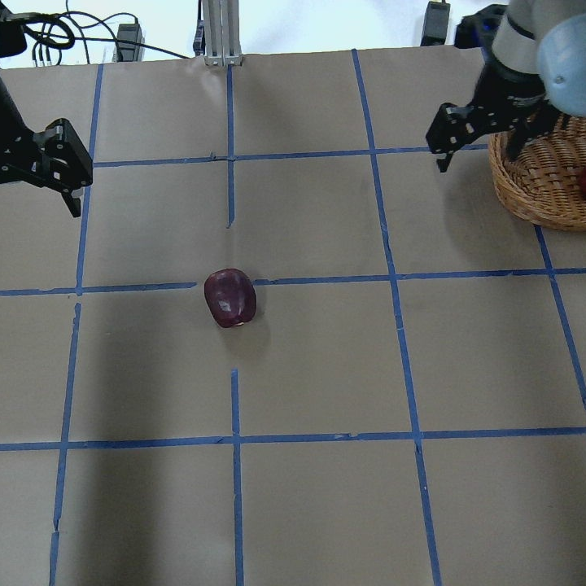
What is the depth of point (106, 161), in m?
0.99
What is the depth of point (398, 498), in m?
0.74
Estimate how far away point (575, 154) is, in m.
0.93
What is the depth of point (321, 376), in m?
0.82
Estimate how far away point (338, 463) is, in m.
0.77
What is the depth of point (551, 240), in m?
0.89
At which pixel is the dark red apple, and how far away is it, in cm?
(229, 294), 80.2 cm
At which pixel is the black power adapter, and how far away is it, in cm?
(435, 31), 115.3 cm
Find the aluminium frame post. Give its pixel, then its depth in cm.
(222, 32), 99.5 cm
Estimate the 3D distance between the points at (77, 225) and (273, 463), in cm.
49.2
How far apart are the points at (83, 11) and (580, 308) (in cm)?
114.2
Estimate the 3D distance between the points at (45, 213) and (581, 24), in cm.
77.6
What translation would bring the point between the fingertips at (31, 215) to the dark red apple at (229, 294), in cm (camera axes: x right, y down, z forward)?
19.7, 7.7, 25.0
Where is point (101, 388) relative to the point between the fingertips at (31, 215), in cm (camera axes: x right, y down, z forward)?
1.0, 21.5, 27.5
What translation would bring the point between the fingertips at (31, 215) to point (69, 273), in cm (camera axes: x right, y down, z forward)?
-5.7, 4.4, 35.6
